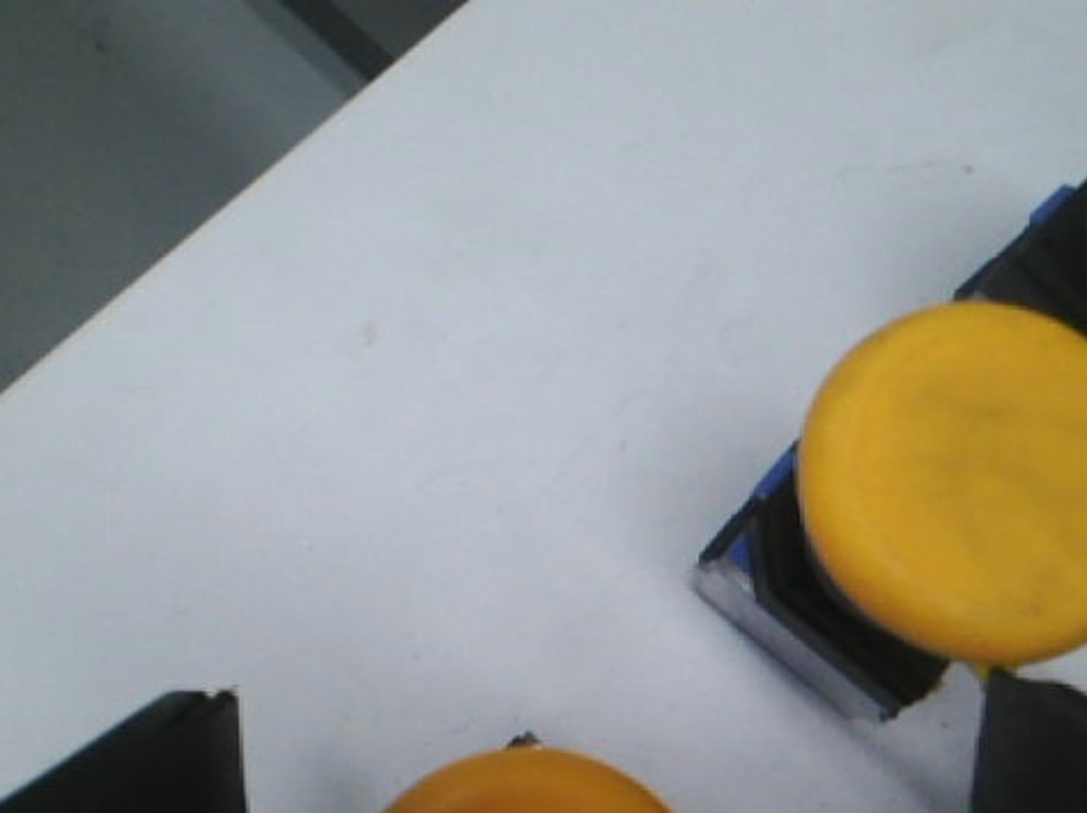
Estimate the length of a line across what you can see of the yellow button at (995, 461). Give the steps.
Physical span ≈ 3.7 cm
Edges: (907, 640), (1063, 327)
Apparent span = √((1063 − 907)² + (640 − 327)²) = 350 px
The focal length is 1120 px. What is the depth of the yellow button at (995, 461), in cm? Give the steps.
Depth = focal length × physical span / apparent span = 1120 × 3.7 / 350 = 11.8 cm
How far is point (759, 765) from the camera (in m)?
0.18
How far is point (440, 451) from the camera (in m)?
0.19
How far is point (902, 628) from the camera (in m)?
0.11
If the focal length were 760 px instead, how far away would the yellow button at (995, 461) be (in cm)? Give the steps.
Depth = focal length × physical span / apparent span = 760 × 3.7 / 350 = 8.0 cm
